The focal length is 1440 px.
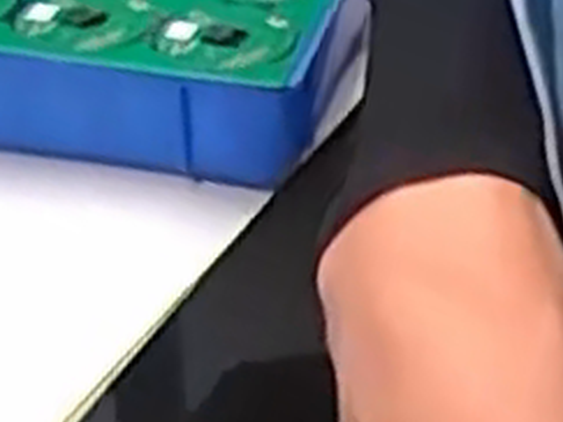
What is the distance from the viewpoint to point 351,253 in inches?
11.59

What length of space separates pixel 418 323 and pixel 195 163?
15.9 cm

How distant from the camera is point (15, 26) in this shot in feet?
1.382

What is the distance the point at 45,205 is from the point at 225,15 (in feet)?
0.308

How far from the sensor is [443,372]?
26.8cm

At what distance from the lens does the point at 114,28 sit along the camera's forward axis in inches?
16.63

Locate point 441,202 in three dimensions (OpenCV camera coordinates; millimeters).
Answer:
(31, -2, 282)

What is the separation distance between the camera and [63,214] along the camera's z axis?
0.478m

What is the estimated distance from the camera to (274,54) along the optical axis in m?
0.406

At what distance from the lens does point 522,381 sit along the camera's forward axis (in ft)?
0.858

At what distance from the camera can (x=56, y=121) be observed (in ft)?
1.387

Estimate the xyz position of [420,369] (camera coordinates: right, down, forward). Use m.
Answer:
(0.026, 0.030, 0.270)

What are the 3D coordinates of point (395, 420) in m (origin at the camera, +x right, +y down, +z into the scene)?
(0.022, 0.040, 0.273)

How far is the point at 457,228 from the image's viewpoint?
27.8 cm
